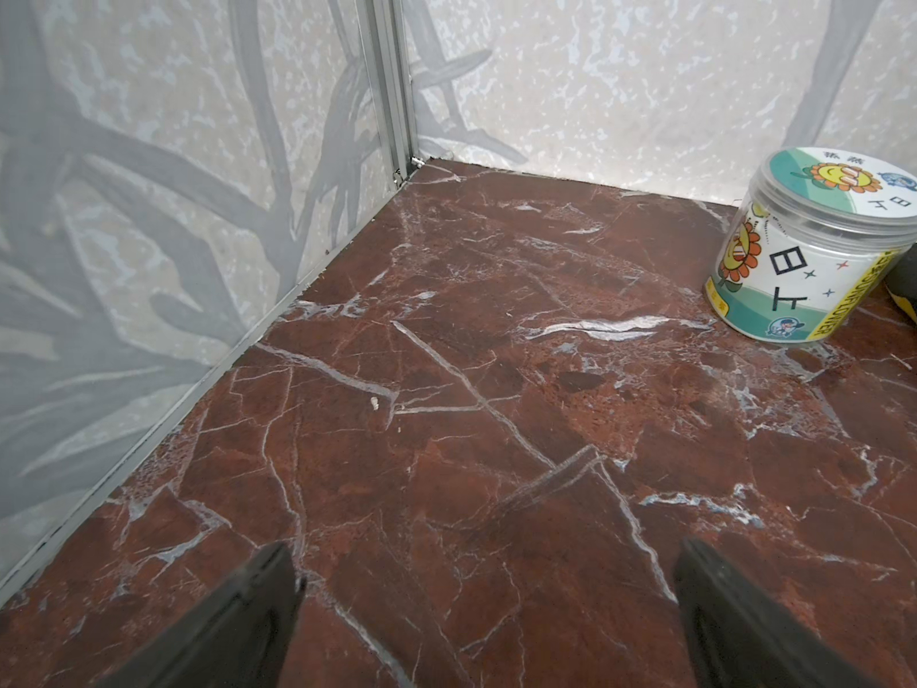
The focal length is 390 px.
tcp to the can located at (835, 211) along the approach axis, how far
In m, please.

0.136 m

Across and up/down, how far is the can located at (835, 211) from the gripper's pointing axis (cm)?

17.5 cm right, then 5.6 cm up

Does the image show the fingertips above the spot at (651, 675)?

yes

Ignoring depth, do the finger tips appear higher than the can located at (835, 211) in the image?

no

